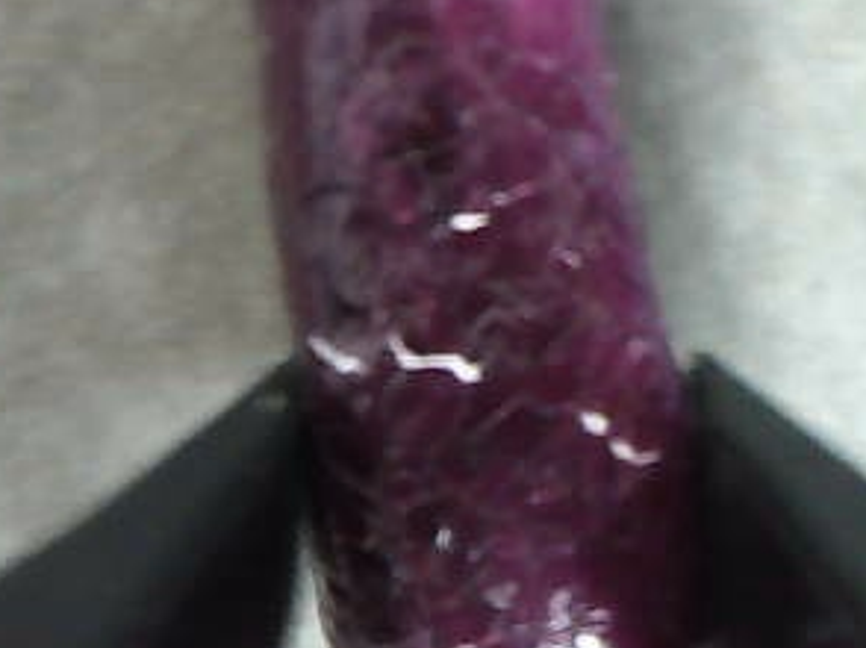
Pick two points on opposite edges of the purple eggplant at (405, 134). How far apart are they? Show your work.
Physical size ≈ 2.9 cm
Edge pixels: (275, 149), (614, 111)
Size in pixels = sqrt((614 - 275)^2 + (149 - 111)^2) = 341 px
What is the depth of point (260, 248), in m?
0.151
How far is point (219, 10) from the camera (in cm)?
15.1
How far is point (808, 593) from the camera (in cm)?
8.4
